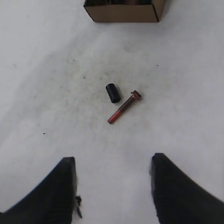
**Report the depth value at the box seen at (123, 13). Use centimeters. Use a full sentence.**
The camera is separated from the box seen at (123, 13) by 44.5 cm.

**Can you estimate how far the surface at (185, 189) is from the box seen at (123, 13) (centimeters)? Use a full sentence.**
A string stretched from the box seen at (123, 13) to the surface at (185, 189) would measure 42.4 cm.

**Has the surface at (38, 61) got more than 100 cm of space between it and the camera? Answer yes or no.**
no

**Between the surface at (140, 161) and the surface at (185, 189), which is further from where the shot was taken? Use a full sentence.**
Comparing the surface at (185, 189) with the surface at (140, 161), the object at greater depth is the surface at (140, 161).

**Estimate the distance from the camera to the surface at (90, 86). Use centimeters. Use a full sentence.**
The distance from the camera to the surface at (90, 86) is 45.3 cm.

